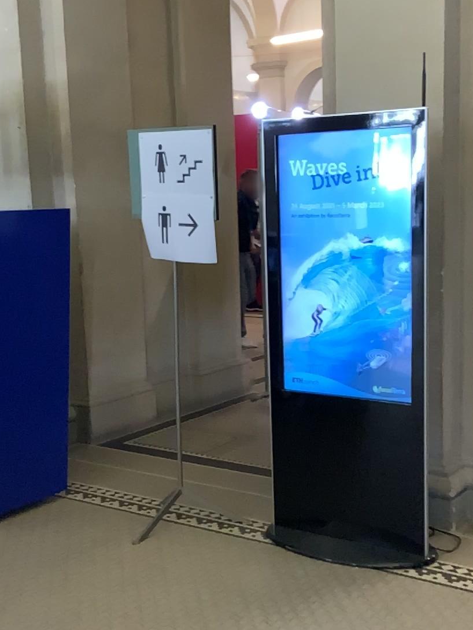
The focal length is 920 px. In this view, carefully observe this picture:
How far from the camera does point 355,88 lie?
4.19 metres

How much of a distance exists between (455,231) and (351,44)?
967mm

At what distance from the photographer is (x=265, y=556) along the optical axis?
388cm

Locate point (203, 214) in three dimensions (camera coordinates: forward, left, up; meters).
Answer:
(4.15, 0.14, 0.45)

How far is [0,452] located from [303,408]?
1.48 m

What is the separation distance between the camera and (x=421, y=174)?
3.58 meters

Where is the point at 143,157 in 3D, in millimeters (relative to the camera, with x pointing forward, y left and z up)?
(4103, 406, 690)

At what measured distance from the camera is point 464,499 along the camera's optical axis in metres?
4.13

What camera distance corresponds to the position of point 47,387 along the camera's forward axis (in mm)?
4566

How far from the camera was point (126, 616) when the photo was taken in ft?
11.0

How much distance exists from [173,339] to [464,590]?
1685mm

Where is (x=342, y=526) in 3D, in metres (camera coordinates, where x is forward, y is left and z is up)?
(3.97, -0.46, -0.92)

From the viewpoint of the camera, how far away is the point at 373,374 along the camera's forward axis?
3.81m

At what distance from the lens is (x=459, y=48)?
3.93 metres

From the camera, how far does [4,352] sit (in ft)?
14.3

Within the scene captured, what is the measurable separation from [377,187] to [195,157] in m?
0.87
